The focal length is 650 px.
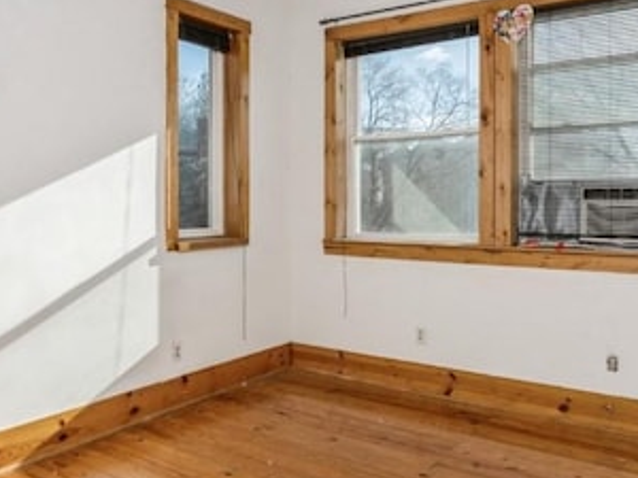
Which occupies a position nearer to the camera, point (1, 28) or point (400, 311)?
point (1, 28)

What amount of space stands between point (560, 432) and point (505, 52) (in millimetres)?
2064

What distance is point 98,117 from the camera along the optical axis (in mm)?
3275

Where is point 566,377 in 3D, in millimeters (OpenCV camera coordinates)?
(1320, 729, 3529)

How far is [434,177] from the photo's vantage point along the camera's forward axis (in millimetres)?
4080

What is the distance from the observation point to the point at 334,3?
14.1ft

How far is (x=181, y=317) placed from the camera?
3.78 meters

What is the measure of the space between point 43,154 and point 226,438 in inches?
64.6

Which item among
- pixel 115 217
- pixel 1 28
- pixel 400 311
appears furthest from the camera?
pixel 400 311

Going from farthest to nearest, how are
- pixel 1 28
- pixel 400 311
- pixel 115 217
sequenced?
1. pixel 400 311
2. pixel 115 217
3. pixel 1 28

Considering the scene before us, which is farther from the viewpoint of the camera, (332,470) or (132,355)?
(132,355)

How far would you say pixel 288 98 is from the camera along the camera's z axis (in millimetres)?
4519

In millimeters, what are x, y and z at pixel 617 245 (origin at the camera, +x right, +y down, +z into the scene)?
(1564, 27, 3423)

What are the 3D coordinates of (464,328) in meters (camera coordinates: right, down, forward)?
(0.86, 0.52, 3.87)

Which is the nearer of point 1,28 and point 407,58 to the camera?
point 1,28

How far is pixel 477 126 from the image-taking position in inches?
151

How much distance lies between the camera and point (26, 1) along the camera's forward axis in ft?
9.67

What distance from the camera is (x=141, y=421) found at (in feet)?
11.6

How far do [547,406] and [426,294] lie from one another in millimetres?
919

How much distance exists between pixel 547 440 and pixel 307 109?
2.55m

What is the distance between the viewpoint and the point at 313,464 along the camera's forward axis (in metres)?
2.99

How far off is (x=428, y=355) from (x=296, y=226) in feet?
4.19

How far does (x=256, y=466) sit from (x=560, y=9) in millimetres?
2827
